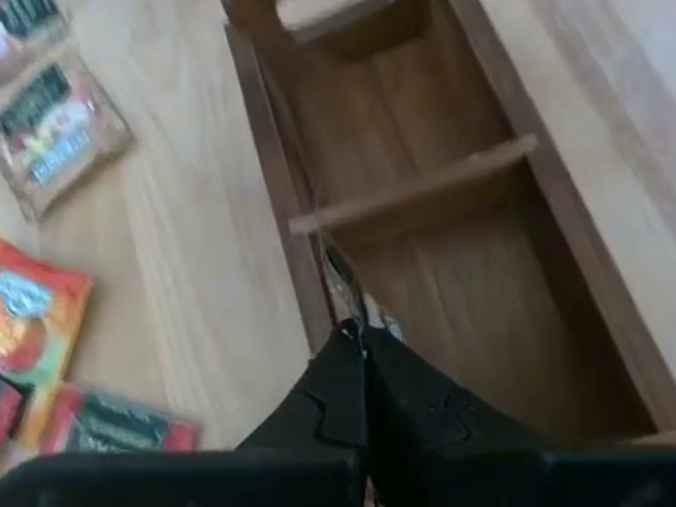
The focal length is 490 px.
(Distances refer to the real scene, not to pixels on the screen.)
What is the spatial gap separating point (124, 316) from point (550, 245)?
0.164 metres

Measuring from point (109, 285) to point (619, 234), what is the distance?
194 mm

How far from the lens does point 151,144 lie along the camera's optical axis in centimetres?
21.8

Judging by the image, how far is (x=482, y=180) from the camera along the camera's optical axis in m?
0.152

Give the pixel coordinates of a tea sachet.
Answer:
[341, 287]

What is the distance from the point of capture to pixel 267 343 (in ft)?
0.595

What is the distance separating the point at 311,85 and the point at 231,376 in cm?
11.9

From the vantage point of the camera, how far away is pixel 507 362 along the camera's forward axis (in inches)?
6.27

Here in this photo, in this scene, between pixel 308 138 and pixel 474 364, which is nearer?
pixel 474 364

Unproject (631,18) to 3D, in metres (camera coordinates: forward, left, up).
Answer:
(0.183, -0.107, 0.085)

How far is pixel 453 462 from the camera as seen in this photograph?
5.6 centimetres

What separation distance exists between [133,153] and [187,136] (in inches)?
1.09

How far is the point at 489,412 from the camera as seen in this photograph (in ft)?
0.222

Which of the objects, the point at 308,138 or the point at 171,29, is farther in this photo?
the point at 171,29

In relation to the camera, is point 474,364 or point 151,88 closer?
point 474,364

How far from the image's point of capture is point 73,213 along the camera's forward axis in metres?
0.217

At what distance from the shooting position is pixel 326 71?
196mm

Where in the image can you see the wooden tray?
[572,269]

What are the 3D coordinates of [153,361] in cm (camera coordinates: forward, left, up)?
(18.9, 7.4, -4.3)
